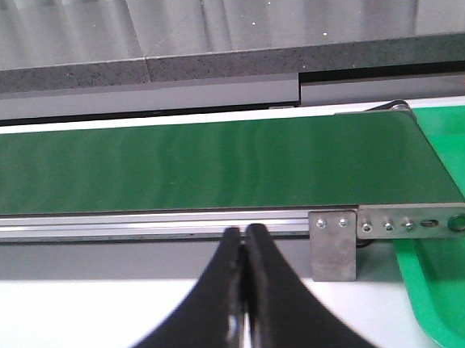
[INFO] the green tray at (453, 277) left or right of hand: right
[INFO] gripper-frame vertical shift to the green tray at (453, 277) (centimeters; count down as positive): +13
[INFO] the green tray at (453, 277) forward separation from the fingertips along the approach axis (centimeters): 15
